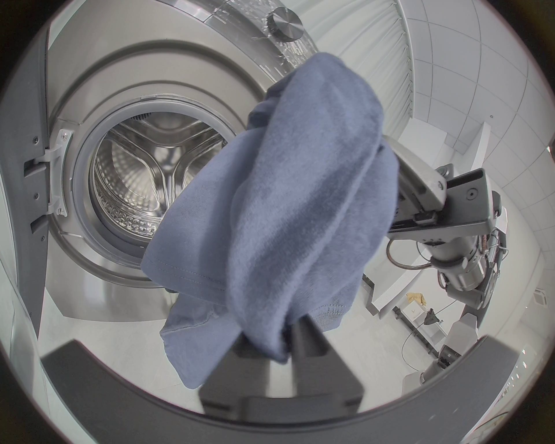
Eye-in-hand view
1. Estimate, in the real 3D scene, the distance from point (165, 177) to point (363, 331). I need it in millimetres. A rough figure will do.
1725
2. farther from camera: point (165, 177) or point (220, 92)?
point (165, 177)
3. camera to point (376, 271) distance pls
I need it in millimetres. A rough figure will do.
2138
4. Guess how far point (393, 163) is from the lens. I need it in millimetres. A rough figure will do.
69
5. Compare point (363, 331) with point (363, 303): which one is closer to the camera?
point (363, 331)
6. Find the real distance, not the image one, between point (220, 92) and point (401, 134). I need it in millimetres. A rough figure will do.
3055
